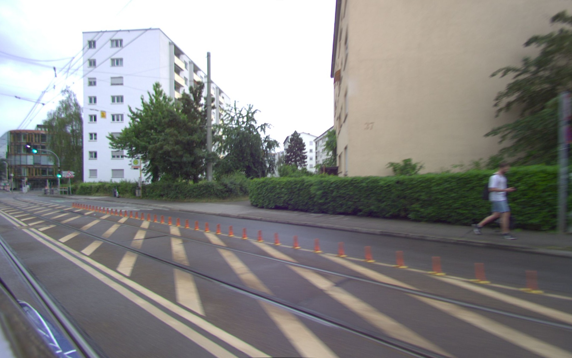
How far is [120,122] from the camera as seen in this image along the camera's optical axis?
45.8m

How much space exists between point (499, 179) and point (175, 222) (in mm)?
10801

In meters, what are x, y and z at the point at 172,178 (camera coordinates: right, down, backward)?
(-9.86, 0.03, -27.00)

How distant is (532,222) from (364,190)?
16.5 feet

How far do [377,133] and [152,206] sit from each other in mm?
14727

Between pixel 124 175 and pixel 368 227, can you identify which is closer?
pixel 368 227

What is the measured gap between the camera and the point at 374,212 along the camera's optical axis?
11448 mm

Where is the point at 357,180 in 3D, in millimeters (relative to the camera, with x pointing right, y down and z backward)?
(3002, 74, -11822)

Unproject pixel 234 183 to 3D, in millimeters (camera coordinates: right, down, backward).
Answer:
(-3841, 404, -24241)

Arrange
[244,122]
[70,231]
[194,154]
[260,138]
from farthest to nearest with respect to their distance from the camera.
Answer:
1. [244,122]
2. [260,138]
3. [194,154]
4. [70,231]

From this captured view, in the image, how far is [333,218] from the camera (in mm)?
11914

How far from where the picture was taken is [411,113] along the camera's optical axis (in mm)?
12798

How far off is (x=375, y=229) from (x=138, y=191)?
23.0 meters

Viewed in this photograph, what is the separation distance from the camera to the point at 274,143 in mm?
34249

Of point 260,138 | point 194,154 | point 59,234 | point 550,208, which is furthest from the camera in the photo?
point 260,138

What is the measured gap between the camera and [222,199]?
74.1 ft

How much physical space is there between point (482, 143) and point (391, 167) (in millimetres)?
3805

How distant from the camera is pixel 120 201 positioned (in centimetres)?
2533

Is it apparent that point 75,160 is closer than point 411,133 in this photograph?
No

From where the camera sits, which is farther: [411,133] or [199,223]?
[411,133]

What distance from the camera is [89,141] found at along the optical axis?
4623 cm

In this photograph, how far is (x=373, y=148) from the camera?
1299cm

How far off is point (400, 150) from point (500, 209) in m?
5.72
